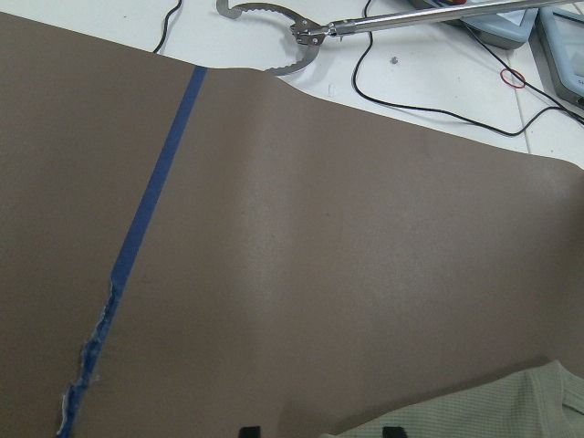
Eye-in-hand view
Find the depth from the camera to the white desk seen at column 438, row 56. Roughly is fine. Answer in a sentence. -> I'd estimate 64 cm.
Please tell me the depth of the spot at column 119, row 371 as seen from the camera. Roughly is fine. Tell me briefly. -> Maybe 22 cm.
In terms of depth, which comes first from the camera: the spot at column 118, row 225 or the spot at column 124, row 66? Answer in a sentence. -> Pretty sure it's the spot at column 118, row 225.
